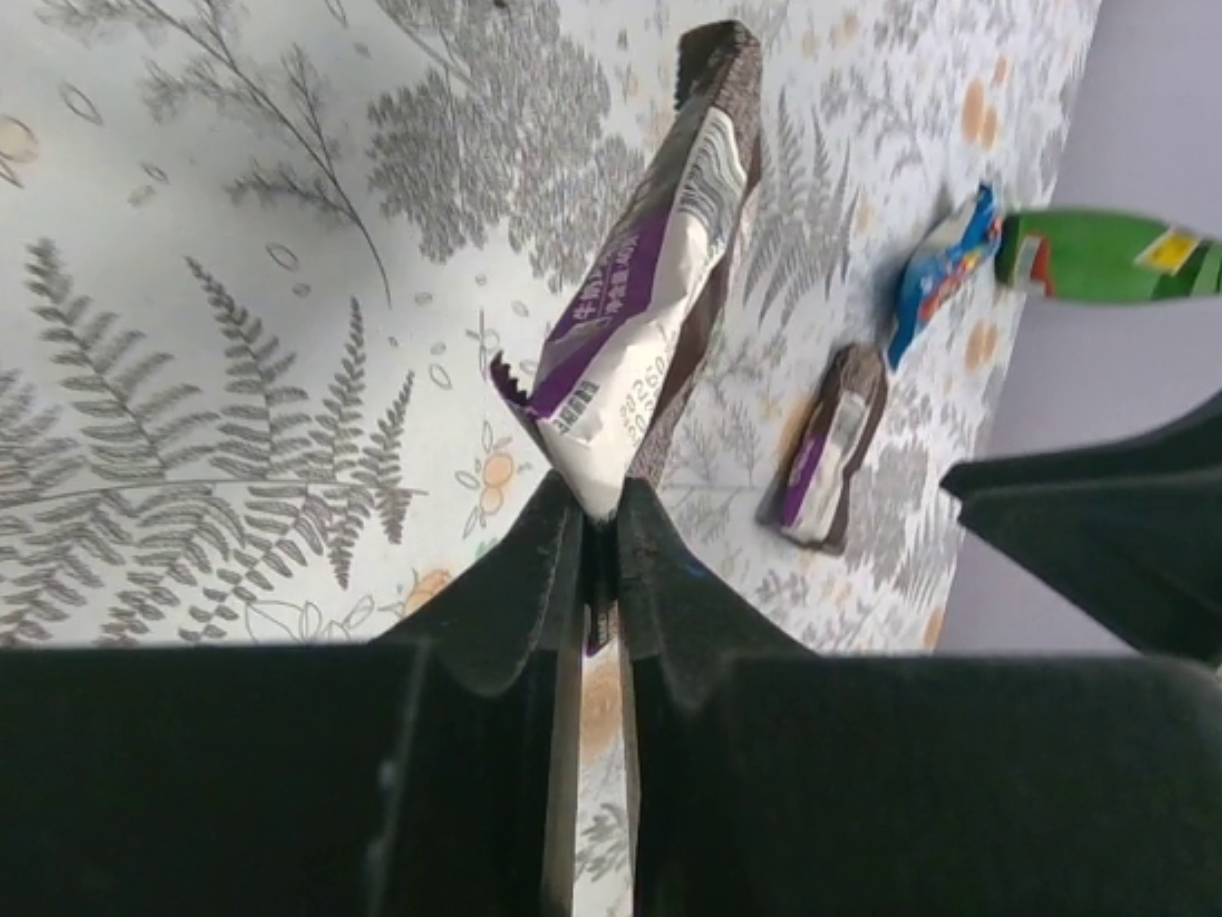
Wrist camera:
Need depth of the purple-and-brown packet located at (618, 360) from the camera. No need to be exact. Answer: It's 13 cm away.
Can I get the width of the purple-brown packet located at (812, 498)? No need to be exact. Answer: 3 cm
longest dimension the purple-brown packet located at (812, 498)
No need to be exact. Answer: 11 cm or so.
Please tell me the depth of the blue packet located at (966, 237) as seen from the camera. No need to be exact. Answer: It's about 50 cm away.
